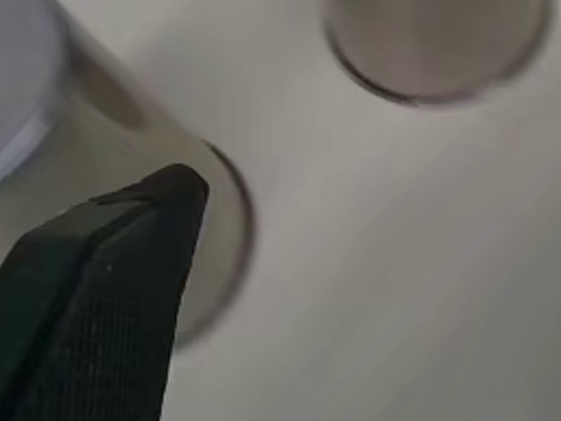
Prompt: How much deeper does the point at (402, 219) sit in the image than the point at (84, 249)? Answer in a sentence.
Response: Taking the point at (84, 249) as the reference, the point at (402, 219) is farther away by 118 mm.

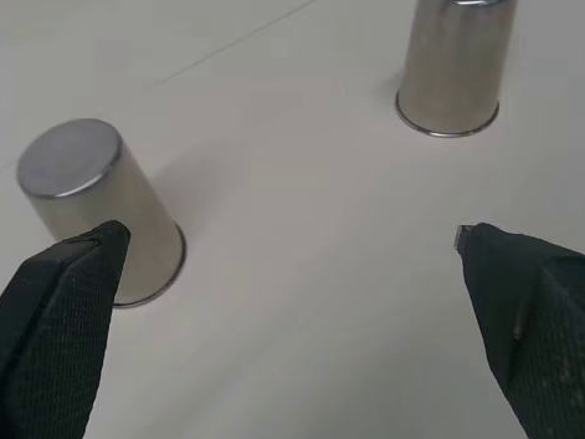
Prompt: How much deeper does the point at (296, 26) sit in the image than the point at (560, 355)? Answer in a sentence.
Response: Taking the point at (560, 355) as the reference, the point at (296, 26) is farther away by 272 mm.

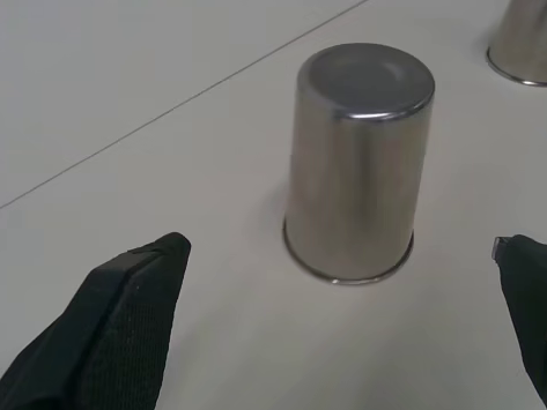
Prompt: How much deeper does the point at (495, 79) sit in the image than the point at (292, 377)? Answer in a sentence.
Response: Taking the point at (292, 377) as the reference, the point at (495, 79) is farther away by 125 mm.

